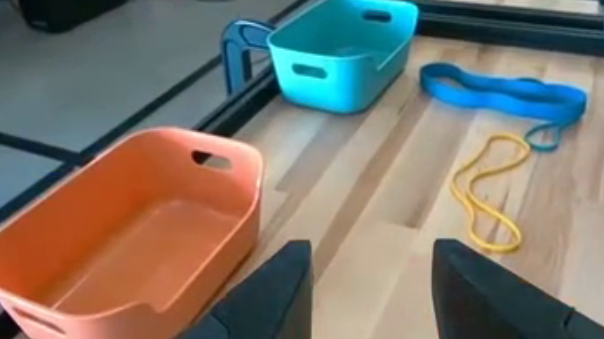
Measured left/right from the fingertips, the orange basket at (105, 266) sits 14.8 cm to the left.
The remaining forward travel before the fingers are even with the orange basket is 20.9 cm.
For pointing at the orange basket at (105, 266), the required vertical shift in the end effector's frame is down.
